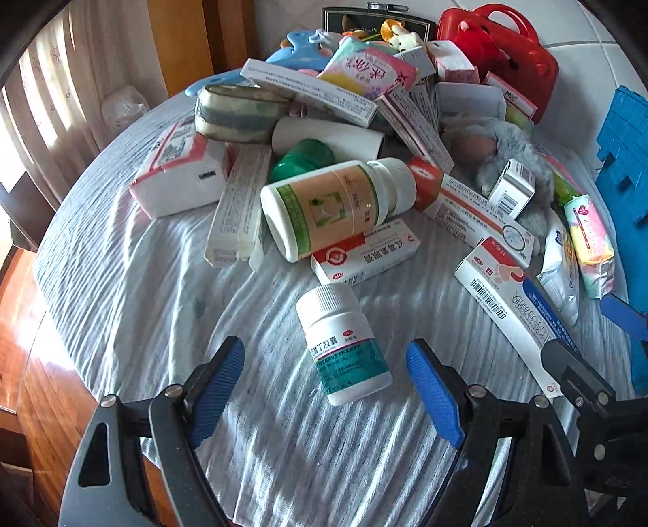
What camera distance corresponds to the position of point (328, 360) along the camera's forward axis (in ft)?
0.371

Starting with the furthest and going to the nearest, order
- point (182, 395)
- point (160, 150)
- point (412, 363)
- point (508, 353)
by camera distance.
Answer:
point (160, 150) > point (508, 353) > point (412, 363) > point (182, 395)

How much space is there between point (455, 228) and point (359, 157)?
0.325 feet

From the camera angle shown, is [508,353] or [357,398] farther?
[508,353]

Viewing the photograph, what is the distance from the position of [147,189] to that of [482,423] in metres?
0.257

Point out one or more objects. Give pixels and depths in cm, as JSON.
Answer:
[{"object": "wrinkled striped cloth", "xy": [122, 284], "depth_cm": 15.7}, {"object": "white tissue pack", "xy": [178, 178], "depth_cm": 16.9}, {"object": "small white pill bottle", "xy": [344, 349], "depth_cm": 11.2}, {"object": "large white bottle", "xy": [336, 207], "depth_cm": 14.2}, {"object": "flat oval tin", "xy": [239, 114], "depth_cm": 16.9}]

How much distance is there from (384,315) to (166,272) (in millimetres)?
162

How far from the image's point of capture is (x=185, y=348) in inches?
5.42

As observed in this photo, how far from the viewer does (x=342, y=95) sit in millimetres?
158

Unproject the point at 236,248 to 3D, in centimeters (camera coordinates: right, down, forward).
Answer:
(-5.7, -1.6, 15.7)

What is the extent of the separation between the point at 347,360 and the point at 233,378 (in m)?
0.052

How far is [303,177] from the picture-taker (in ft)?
0.472

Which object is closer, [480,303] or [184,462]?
[184,462]

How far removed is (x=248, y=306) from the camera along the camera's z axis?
0.155 meters

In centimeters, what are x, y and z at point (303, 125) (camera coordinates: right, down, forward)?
(-1.8, -13.4, 19.7)

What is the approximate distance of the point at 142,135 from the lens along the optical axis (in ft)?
1.020

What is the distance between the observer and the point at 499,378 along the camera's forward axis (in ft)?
0.414

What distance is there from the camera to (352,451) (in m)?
0.111
